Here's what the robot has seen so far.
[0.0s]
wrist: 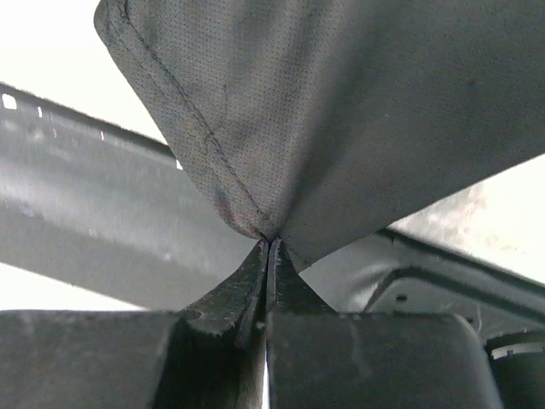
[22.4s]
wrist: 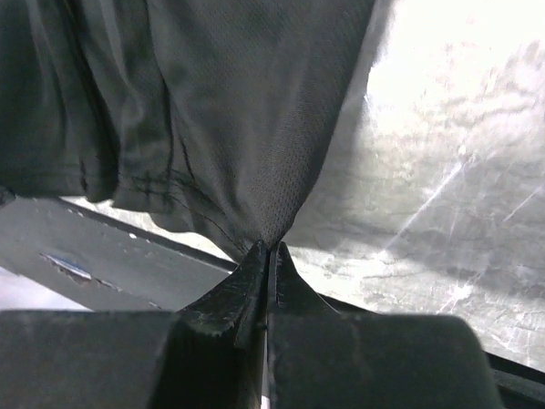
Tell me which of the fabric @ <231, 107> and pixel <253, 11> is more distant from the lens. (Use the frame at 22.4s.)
The fabric @ <231, 107>
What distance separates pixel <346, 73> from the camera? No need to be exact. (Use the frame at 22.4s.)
12 cm
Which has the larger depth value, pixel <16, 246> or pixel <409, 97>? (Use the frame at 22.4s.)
Pixel <16, 246>
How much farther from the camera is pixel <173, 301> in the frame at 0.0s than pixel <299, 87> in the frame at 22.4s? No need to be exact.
10 cm
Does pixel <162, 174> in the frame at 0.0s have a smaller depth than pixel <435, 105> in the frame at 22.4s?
No
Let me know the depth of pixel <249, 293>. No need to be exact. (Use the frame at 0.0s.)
9 cm
